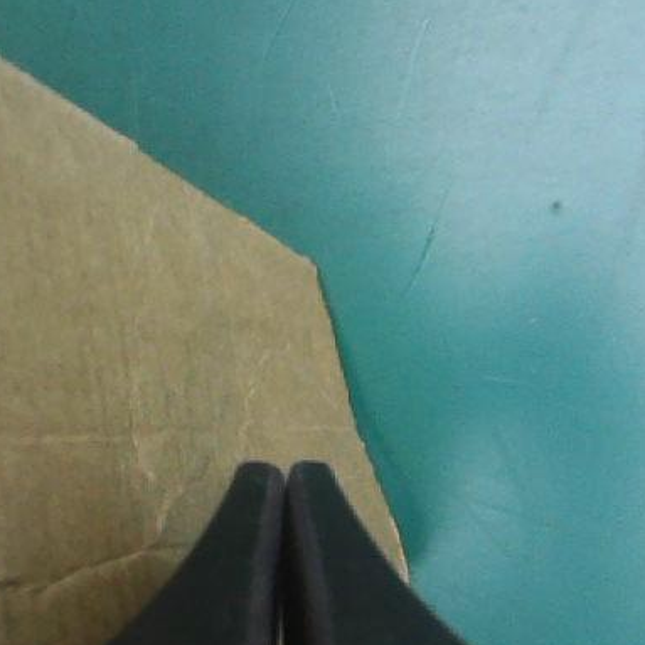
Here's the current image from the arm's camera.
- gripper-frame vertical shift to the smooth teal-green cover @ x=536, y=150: up by 0.029m
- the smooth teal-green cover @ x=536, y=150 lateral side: right
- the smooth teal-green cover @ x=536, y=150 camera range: 0.246m
